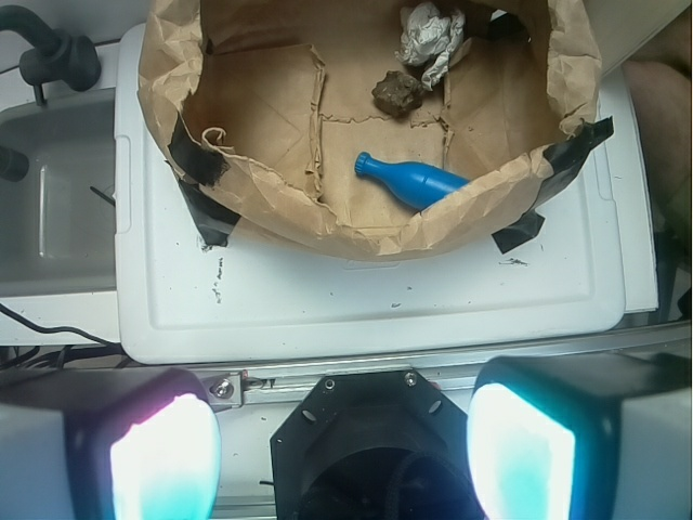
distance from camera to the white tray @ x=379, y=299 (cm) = 28.1
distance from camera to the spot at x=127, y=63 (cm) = 31.0
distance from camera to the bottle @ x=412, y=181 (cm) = 26.2
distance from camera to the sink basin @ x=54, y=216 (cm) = 36.1
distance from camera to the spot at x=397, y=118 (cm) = 29.3
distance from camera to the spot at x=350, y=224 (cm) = 28.6
